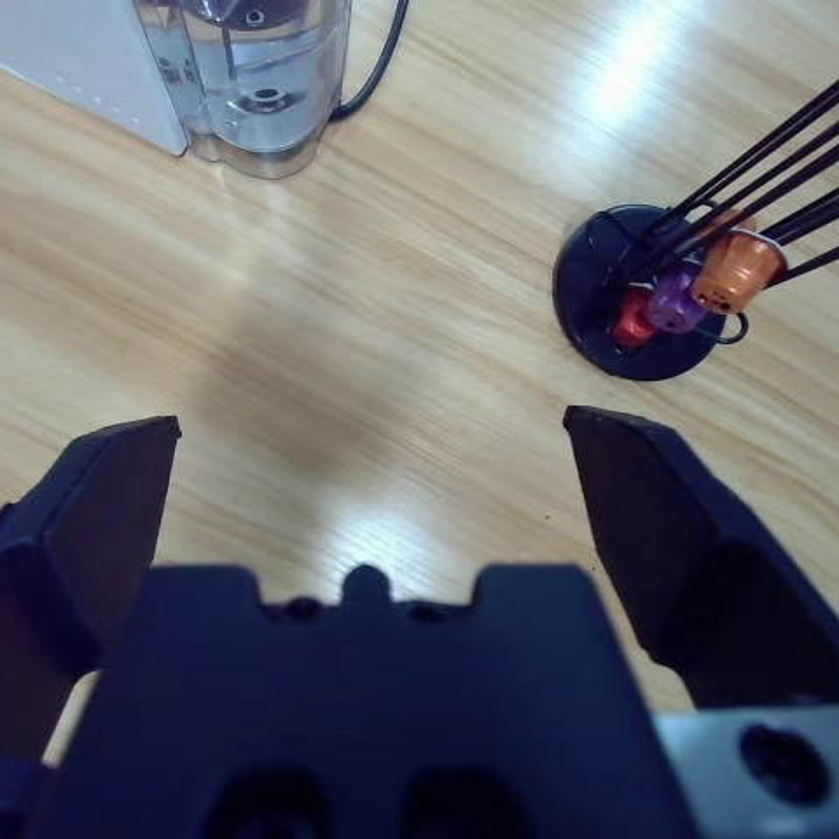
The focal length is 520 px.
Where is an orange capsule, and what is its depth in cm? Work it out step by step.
Position in the image: (743, 263)
Opposite edges: (711, 247), (757, 293)
Span in the image = √((757 - 711)² + (293 - 247)²) = 65 px
Physical span ≈ 2.8 cm
Depth = focal length × physical span / span in the image = 520 × 2.8 / 65 = 22.4 cm
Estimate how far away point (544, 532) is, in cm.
31.2
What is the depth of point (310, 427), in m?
0.303
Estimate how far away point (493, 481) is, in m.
0.311
